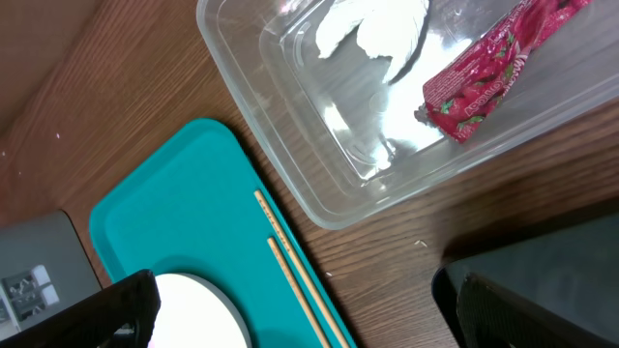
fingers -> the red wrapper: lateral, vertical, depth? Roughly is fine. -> 0.11 m right, then 0.03 m up, then 0.15 m forward
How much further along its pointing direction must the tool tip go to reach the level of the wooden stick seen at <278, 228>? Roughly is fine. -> 0.21 m
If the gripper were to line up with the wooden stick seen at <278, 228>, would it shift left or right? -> left
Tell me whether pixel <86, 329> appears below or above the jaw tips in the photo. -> below
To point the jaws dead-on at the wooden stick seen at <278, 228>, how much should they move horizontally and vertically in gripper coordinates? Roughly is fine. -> 0.03 m left, then 0.12 m down
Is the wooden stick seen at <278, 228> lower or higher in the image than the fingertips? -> higher
